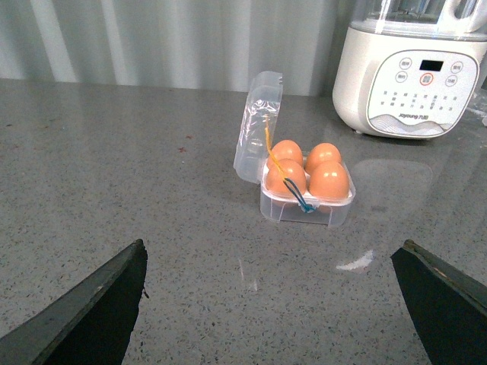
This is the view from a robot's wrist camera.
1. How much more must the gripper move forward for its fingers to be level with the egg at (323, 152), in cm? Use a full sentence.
The forward distance from the fingertips along the approach axis to the egg at (323, 152) is 23.7 centimetres.
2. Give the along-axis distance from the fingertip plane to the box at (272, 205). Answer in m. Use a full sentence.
Along where the gripper points, the separation between its tips and the box at (272, 205) is 0.185 metres.
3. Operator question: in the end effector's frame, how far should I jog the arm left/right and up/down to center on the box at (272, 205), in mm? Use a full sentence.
The in-plane displacement from the gripper axis to the box at (272, 205) amounts to 22 millimetres right and 104 millimetres down.
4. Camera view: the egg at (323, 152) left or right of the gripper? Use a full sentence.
To line up with the egg at (323, 152), the gripper must shift right.
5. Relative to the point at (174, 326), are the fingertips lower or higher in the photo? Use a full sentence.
The fingertips are higher in the photo.
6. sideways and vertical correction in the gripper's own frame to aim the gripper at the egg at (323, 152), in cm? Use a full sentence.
In the end effector's frame, pointing the fingers straight at the egg at (323, 152) calls for a shift of 8.2 centimetres right and 6.7 centimetres down.
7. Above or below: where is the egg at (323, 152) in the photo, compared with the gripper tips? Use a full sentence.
The egg at (323, 152) appears above the gripper tips in the photo.
